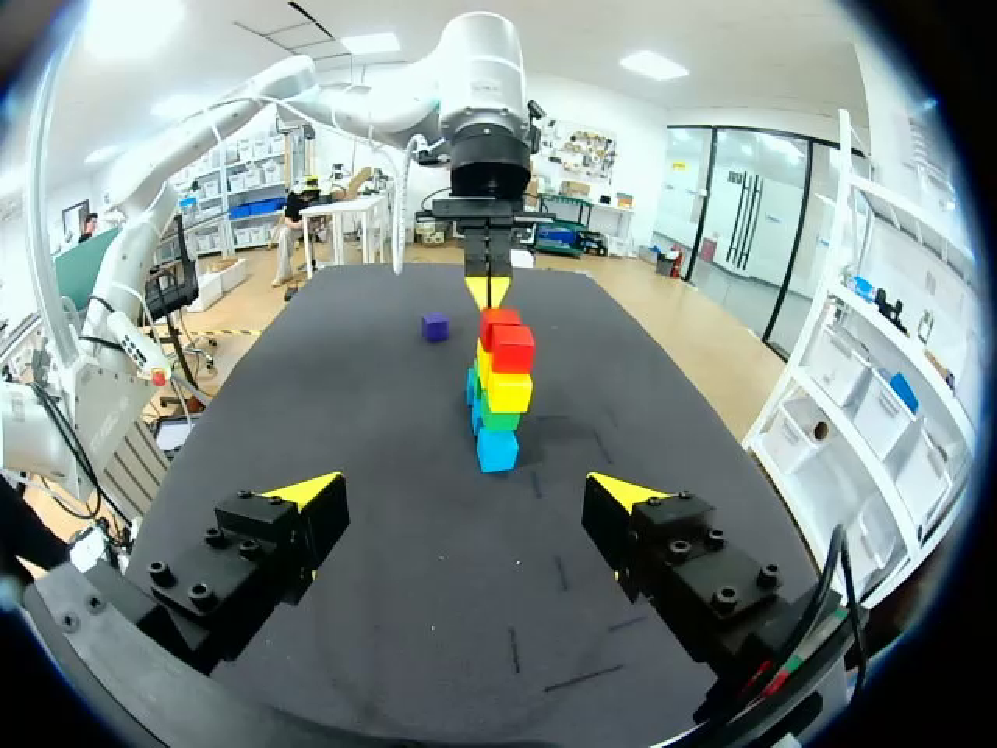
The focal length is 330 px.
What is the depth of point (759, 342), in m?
2.506
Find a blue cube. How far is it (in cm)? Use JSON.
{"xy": [496, 444], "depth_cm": 27.8}
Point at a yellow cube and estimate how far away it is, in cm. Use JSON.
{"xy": [510, 390], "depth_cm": 26.0}
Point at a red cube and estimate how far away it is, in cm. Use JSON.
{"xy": [514, 346], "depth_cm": 25.1}
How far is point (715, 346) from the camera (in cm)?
226.5
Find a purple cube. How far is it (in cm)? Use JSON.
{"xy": [433, 323], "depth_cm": 46.1}
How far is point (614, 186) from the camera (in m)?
3.996
